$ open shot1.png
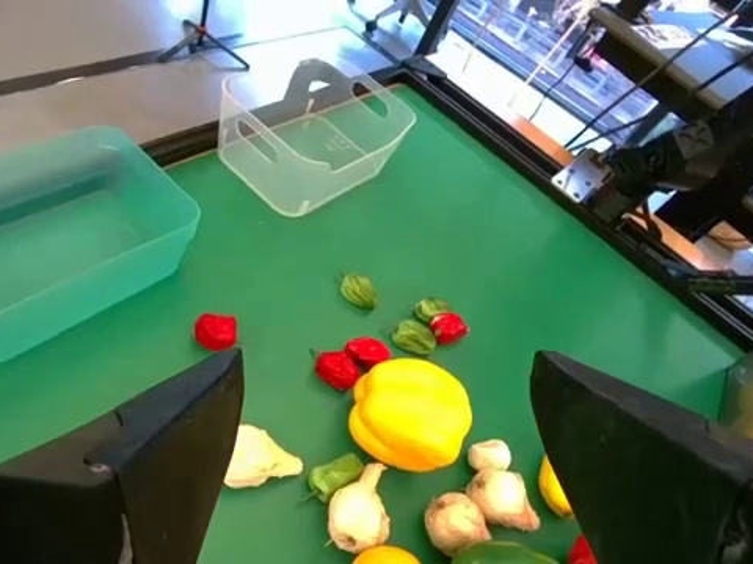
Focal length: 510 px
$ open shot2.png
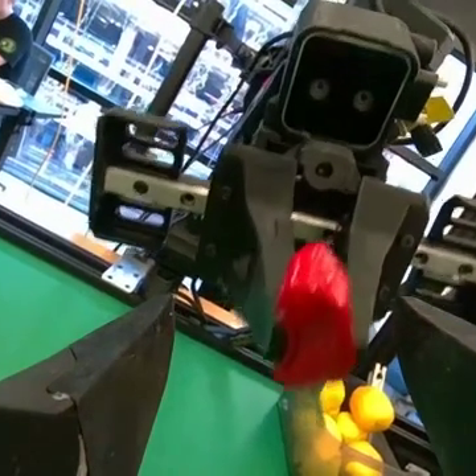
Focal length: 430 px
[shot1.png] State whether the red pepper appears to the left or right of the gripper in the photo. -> left
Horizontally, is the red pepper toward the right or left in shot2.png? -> right
